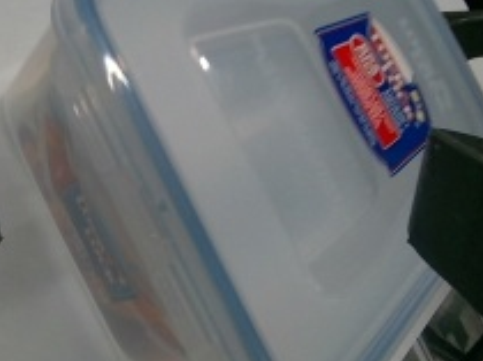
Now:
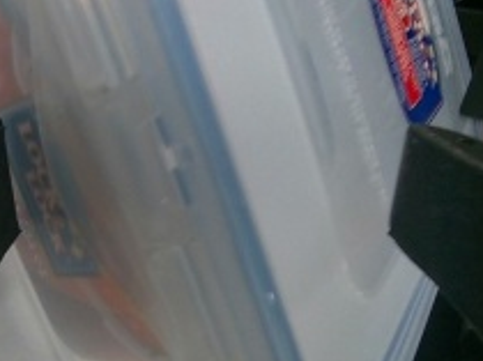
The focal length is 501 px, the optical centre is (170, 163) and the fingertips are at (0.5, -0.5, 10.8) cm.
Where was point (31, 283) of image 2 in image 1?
[99, 311]
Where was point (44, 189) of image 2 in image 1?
[97, 239]
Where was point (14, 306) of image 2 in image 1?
[90, 331]
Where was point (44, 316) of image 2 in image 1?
[111, 335]
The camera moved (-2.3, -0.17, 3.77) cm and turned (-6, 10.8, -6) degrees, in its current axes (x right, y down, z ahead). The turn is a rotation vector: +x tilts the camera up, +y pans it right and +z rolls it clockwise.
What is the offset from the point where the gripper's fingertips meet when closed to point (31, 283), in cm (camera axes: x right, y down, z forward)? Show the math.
In image 1: (99, 311)
Lens distortion: small
Without the rotation = (99, 311) rotated by (6, -10.8, 6) degrees = (-11, 248)
Shift in x = -11 - 31 = -42 px
Pixels from centre = -11 - 170 = -181 px
Depth = (focal length × move right - pixels from centre × move ahead) / shift = (501 × (-2.3) - (-181) × 3.77) / (-42) = (-1152.3 - (-682.37)) / (-42) = -469.93 / (-42) = 11.2 cm
Right of the camera = (x - centre x) × depth / focal length = (31 - 170) × 11.2 / 501 = -3.1 cm
Down from the camera = (y - centre y) × depth / focal length = (283 - 163) × 11.2 / 501 = 2.7 cm
Offset = (right, down, depth) - fingertips = (-3.1, 2.7, 11.2) - (0.5, -0.5, 10.8) = (-3.6, 3.2, 0.4) cm
Between the fingers? no
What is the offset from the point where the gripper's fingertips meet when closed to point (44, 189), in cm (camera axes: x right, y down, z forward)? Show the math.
In image 1: (97, 239)
Lens distortion: small
Without the rotation = (97, 239) rotated by (6, -10.8, 6) degrees = (-7, 175)
Shift in x = -7 - 44 = -51 px
Pixels from centre = -7 - 170 = -177 px
Depth = (focal length × move right - pixels from centre × move ahead) / shift = (501 × (-2.3) - (-177) × 3.77) / (-51) = (-1152.3 - (-667.29)) / (-51) = -485.01 / (-51) = 9.5 cm
Right of the camera = (x - centre x) × depth / focal length = (44 - 170) × 9.5 / 501 = -2.4 cm
Down from the camera = (y - centre y) × depth / focal length = (189 - 163) × 9.5 / 501 = 0.5 cm
Offset = (right, down, depth) - fingertips = (-2.4, 0.5, 9.5) - (0.5, -0.5, 10.8) = (-2.9, 1.0, -1.3) cm
Between the fingers? maybe
